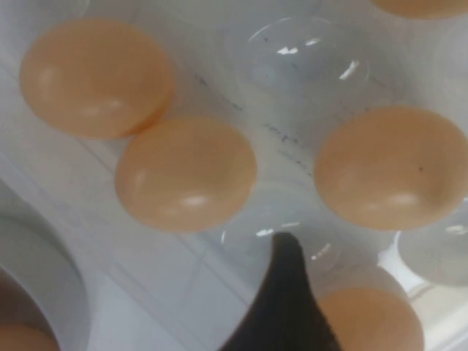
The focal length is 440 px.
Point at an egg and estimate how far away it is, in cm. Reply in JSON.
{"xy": [369, 322], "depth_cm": 16.9}
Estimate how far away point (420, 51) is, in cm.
16.9
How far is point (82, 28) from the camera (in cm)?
16.2
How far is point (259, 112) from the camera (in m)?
0.185
